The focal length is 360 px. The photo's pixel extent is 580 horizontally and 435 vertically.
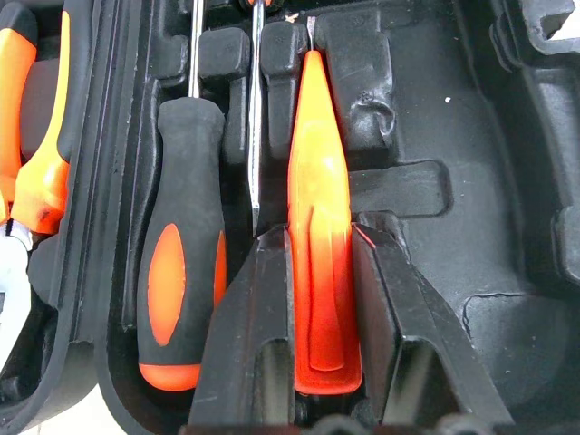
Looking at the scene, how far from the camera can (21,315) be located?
11.6cm

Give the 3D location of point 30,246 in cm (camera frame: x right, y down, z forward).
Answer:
(-8.8, 1.0, 12.0)

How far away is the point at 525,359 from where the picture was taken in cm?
10.1

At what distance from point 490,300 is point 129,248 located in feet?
0.364

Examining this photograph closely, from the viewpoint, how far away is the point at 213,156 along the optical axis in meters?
0.115

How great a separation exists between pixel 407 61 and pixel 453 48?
0.054 feet

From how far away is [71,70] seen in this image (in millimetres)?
132

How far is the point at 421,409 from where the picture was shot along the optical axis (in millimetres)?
62

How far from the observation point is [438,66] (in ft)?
0.413

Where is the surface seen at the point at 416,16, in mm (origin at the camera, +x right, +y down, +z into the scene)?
(47, -75, 133)

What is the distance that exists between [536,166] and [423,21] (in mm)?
68

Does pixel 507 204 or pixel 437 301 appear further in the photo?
pixel 507 204

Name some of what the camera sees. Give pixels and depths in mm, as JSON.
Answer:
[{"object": "slim screwdriver", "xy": [319, 227], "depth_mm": 91}]

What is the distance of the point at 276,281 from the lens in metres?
0.070

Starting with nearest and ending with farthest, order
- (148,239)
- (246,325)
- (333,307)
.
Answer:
(246,325), (333,307), (148,239)

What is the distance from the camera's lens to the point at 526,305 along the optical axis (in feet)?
0.341

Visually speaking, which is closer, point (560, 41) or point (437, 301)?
point (437, 301)

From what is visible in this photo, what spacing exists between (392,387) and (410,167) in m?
0.076
